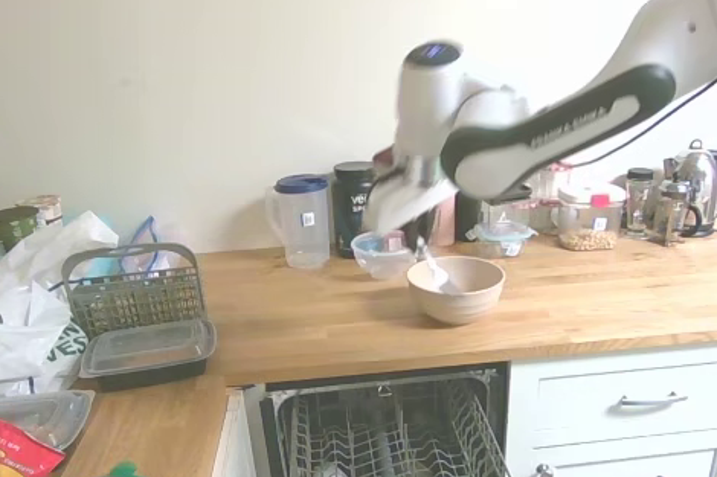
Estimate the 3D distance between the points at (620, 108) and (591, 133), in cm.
3.7
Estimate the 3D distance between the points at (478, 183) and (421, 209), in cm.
20.2
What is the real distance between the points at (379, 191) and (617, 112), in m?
0.31
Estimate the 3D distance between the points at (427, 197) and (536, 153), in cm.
23.7
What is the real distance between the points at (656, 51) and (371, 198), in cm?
37.3
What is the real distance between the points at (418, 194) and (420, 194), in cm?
0.4
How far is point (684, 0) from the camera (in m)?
0.59
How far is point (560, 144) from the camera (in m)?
0.65
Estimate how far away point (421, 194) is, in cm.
86.8
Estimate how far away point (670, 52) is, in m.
0.59
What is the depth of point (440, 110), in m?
0.73
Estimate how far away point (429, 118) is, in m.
0.74
